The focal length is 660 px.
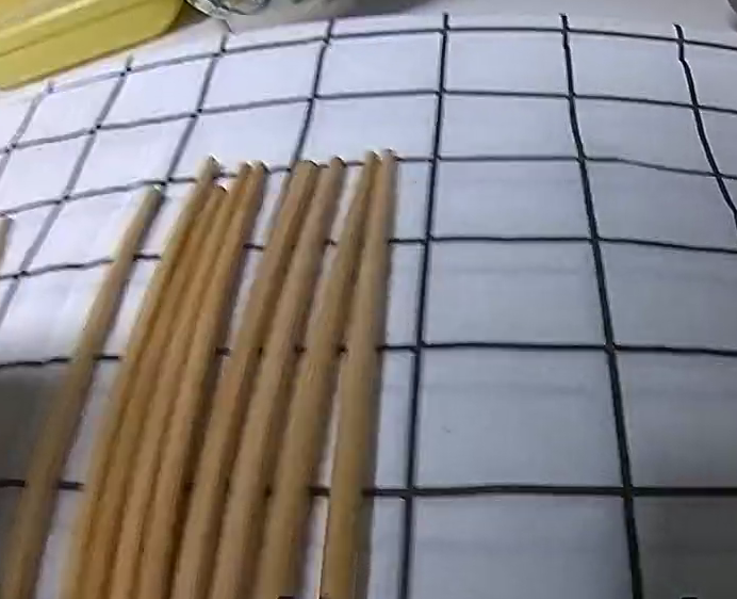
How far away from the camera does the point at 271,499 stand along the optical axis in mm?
137

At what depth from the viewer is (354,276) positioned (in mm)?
180

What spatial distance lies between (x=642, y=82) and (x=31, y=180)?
0.798ft

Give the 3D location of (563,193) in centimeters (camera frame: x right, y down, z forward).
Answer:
(5.8, -3.4, 19.4)

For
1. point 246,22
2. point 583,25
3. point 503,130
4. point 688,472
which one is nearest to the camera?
point 688,472

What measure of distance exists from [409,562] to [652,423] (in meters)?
0.064

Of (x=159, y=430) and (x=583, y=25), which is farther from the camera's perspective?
(x=583, y=25)

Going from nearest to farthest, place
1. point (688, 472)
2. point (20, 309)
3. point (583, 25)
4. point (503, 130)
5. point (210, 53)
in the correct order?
point (688, 472) < point (20, 309) < point (503, 130) < point (583, 25) < point (210, 53)

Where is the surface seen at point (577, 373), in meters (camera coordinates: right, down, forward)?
(0.050, 0.017, 0.150)

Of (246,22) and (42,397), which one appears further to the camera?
(246,22)

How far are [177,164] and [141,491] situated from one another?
0.132 m

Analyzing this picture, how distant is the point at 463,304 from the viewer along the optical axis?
0.553 ft

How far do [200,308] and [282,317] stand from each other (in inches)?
1.02

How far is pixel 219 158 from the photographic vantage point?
0.759ft

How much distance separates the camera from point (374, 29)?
0.259 m

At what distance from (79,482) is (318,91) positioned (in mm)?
164

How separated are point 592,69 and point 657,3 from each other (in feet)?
0.418

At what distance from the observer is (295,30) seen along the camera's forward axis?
268mm

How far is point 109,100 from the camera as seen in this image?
0.881 ft

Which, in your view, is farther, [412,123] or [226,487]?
[412,123]

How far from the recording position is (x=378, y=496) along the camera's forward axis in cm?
13.6

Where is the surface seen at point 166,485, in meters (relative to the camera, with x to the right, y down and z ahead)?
(-0.047, 0.040, 0.141)

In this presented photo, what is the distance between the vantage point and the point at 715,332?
0.153 meters
